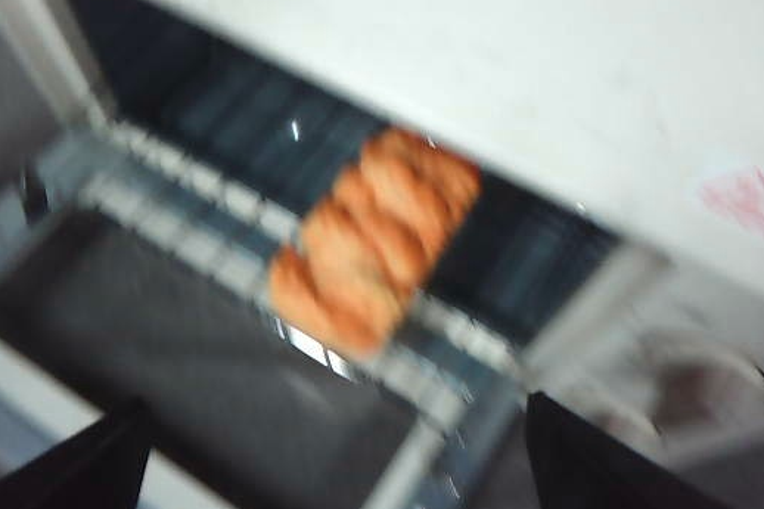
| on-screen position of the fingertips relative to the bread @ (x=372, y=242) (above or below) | below |
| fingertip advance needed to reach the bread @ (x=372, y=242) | 14.3 cm |
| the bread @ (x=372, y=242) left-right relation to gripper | right |
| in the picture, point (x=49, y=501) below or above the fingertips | below |
